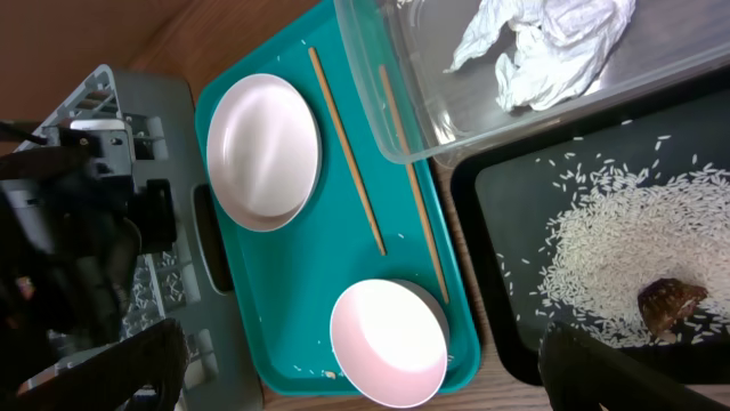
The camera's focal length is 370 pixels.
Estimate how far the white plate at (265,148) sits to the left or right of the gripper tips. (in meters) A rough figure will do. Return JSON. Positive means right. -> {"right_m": -0.12}
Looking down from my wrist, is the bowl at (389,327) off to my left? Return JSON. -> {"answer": false}
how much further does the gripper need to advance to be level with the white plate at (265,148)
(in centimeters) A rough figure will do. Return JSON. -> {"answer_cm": 37}
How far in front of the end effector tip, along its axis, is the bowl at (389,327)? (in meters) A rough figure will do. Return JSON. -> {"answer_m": 0.22}
